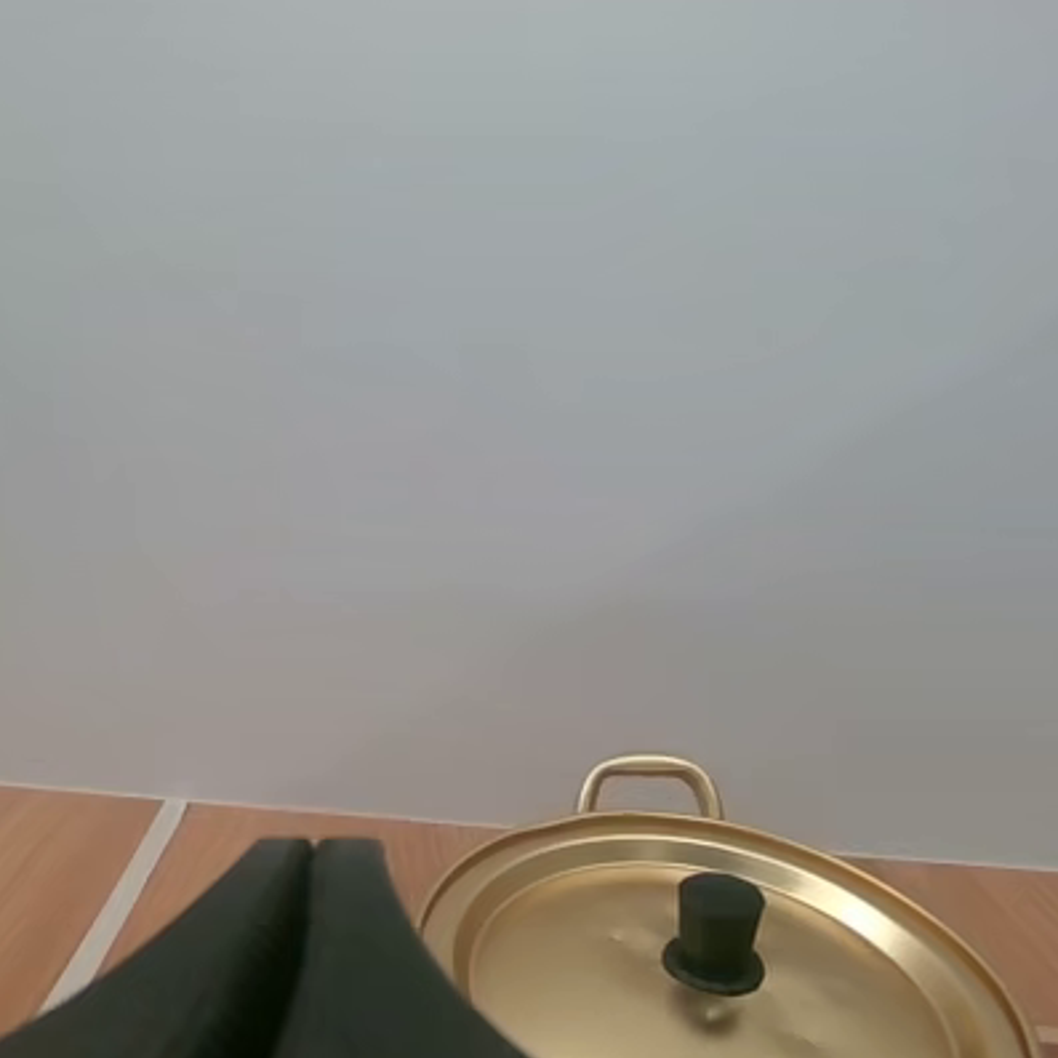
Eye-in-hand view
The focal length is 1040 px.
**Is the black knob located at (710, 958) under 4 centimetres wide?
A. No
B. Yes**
B

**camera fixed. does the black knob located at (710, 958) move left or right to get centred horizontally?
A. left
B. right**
A

